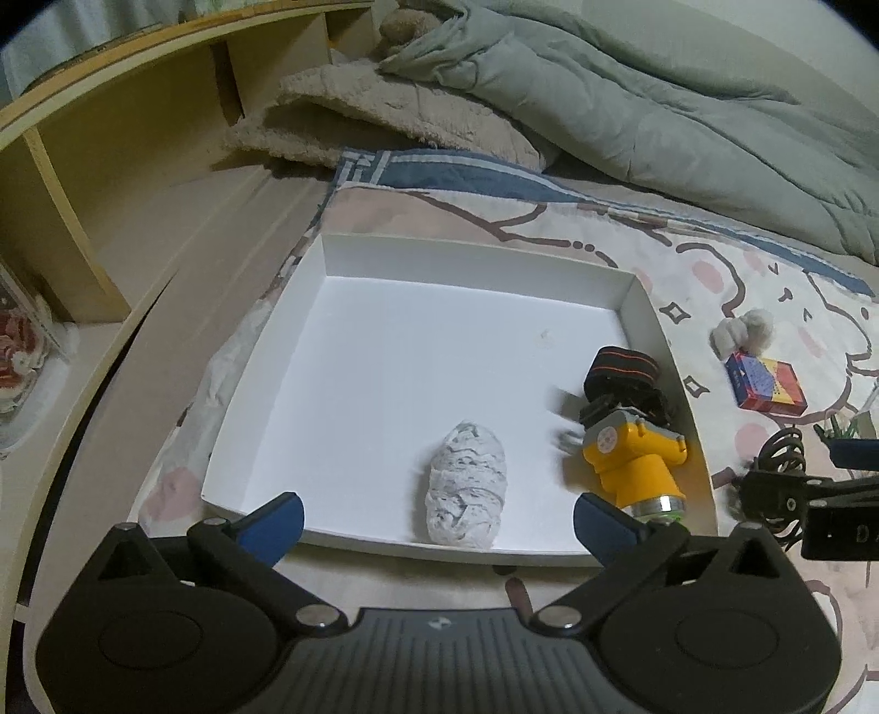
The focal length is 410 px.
Seen from the camera, does the yellow headlamp appear closer or farther than the white box at column 478, row 258? Return JSON.
Answer:
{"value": "closer"}
The white box at column 478, row 258 is staying where it is; to get the rolled white cloth at column 466, row 489 there, must it go farther from the camera or closer to it? Return JSON.
Answer:
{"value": "farther"}
If the robot picked up the yellow headlamp and carried it over to the white box at column 478, row 258, would it move up or down in the image? Return JSON.
Answer:
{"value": "up"}
Does the rolled white cloth at column 466, row 489 stay within the width that fits between gripper fingers opened to 9 centimetres? Return JSON.
Answer:
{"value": true}
On the screen, to get to the white box at column 478, row 258, which vertical direction does the colourful card box at column 767, row 382 need to take? Return JSON.
Answer:
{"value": "up"}
In camera-relative terms, what left/right, up/down and forward/back movement carries the colourful card box at column 767, row 382 to the position of the rolled white cloth at column 466, row 489? I need it in centimeters. Use signs: + is right and down and forward. Return JSON.
Answer:
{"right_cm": -31.6, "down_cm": 7.0, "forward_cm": -8.6}
For a robot that picked up the colourful card box at column 767, row 382, which way would it carry it to reach the white box at column 478, row 258, left or right in the frame? Return JSON.
Answer:
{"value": "left"}
